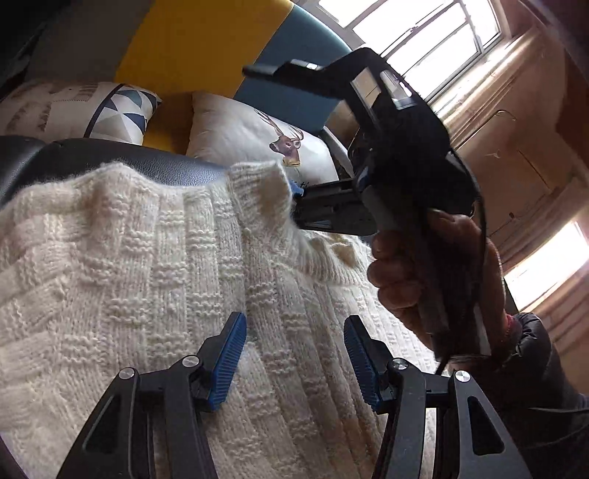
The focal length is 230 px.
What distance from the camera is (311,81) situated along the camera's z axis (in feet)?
0.28

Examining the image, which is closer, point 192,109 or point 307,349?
point 307,349

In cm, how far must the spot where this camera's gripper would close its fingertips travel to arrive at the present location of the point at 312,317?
1.7

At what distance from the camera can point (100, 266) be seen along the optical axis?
0.07 metres

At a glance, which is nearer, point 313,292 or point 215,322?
point 215,322

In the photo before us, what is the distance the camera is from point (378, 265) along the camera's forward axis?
4.81 inches

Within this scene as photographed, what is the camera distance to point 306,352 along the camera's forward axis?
12.4 centimetres

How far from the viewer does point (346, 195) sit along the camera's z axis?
15.3 cm

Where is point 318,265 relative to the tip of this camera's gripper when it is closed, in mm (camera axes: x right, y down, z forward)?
(20, -28, 47)

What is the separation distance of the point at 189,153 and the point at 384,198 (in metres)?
0.45

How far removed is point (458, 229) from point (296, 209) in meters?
0.12

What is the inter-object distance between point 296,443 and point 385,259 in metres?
0.11

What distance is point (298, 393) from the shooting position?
4.18 inches

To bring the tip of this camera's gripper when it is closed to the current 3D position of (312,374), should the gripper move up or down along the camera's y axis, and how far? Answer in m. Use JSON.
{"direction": "down", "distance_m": 0.032}

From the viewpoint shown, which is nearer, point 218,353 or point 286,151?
point 218,353

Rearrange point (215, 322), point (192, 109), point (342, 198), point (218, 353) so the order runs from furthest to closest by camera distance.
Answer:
point (192, 109), point (342, 198), point (215, 322), point (218, 353)

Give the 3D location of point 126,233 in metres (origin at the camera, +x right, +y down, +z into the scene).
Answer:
(-0.084, -0.012, 0.091)

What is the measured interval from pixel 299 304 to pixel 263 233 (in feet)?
0.18

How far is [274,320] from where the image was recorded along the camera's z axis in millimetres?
126

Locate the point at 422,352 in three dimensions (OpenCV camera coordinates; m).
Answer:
(0.147, 0.109, 0.211)

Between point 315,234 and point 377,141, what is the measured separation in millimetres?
107

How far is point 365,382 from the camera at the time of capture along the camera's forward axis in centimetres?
7.5

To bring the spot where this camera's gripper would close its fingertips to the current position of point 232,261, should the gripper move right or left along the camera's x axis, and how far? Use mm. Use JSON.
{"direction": "left", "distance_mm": 36}

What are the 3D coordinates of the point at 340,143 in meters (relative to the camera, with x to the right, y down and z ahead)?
(0.170, -0.416, 0.746)

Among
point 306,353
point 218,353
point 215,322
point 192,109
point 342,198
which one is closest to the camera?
point 218,353

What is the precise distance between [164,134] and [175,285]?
0.56 metres

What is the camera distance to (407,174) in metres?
0.10
